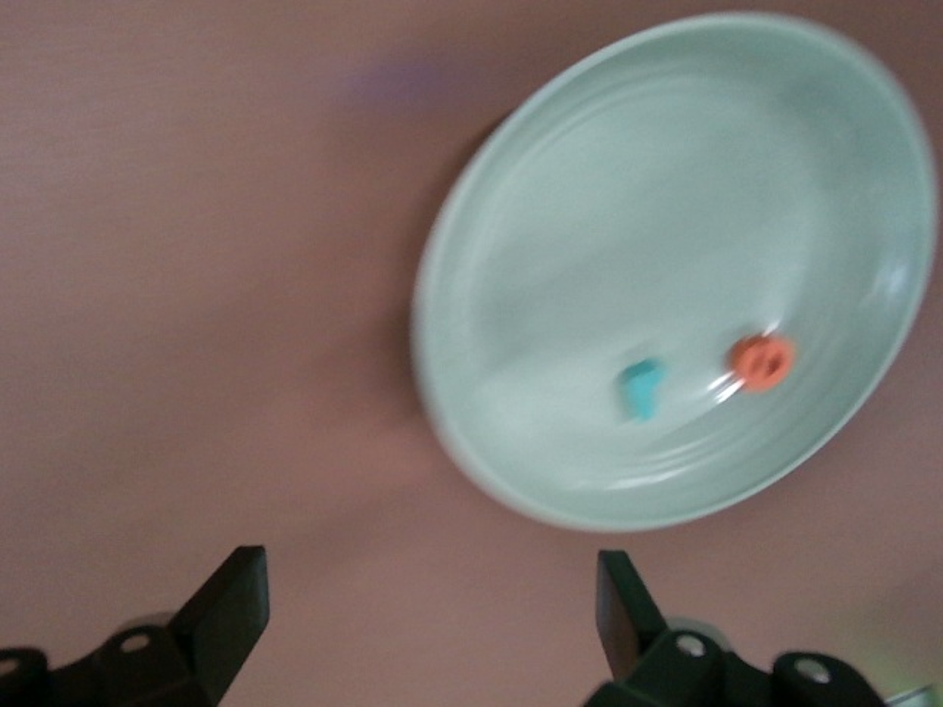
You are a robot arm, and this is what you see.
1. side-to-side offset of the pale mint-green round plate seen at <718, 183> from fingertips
10.2cm right.
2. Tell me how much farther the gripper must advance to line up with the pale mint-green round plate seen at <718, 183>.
6.0cm.
